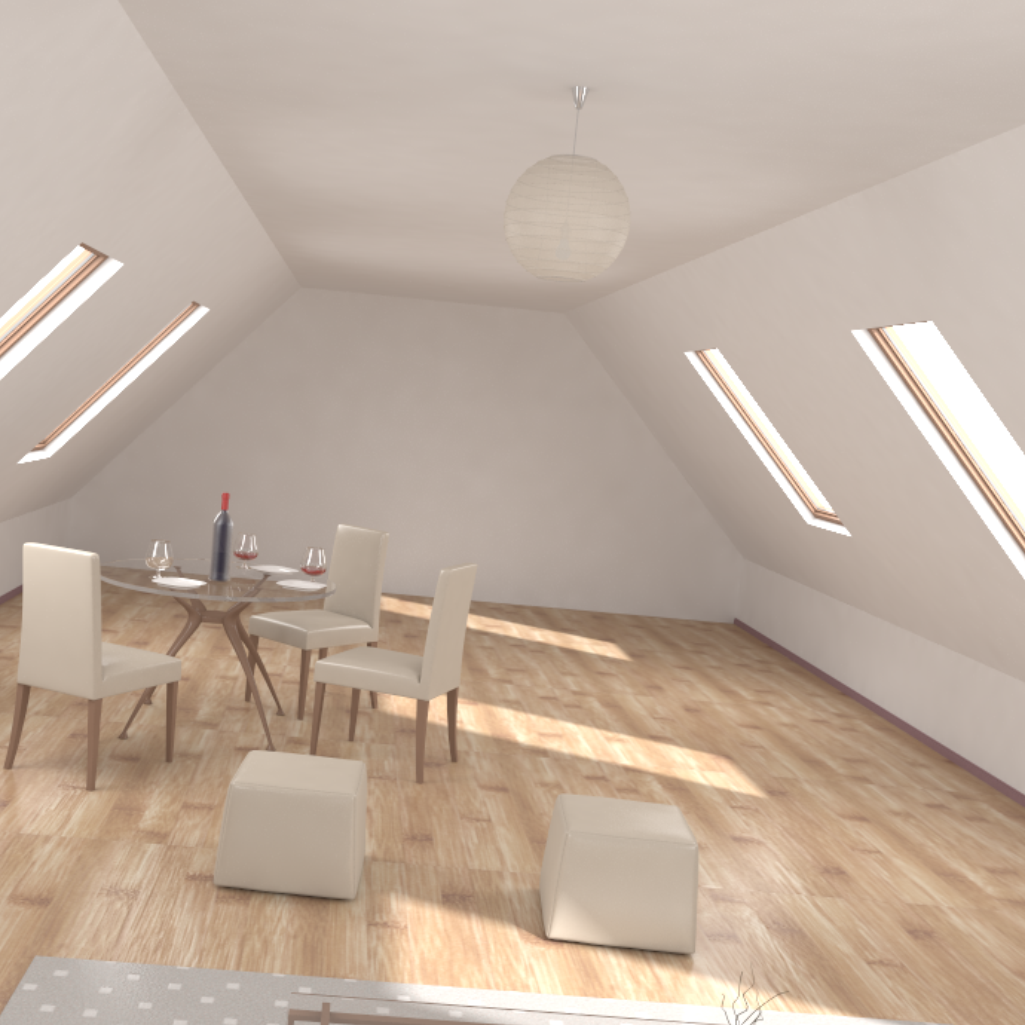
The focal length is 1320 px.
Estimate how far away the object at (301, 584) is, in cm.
649.1
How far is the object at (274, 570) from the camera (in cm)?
693.5
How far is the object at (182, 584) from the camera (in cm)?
620.3
